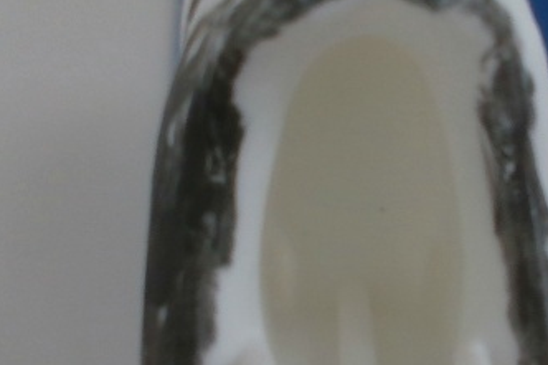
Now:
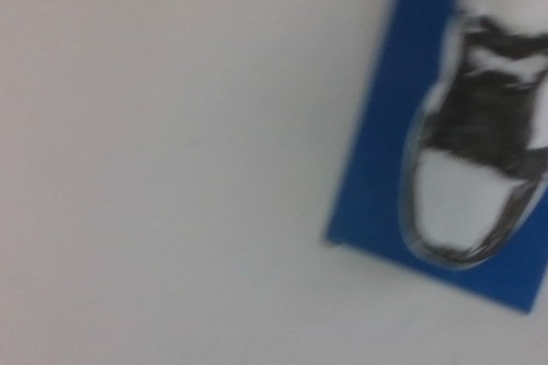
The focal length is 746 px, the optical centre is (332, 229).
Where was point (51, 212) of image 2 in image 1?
out of view
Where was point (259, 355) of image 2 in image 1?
out of view
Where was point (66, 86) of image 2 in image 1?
out of view
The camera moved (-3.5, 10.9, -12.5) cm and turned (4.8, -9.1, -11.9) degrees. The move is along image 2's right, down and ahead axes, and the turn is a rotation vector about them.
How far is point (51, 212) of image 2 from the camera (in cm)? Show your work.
Same point in image 1: out of view, so can't triangulate
Estimated depth: about 37.6 cm
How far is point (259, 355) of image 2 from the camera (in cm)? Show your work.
Same point in image 1: out of view, so can't triangulate
Estimated depth: about 35.5 cm
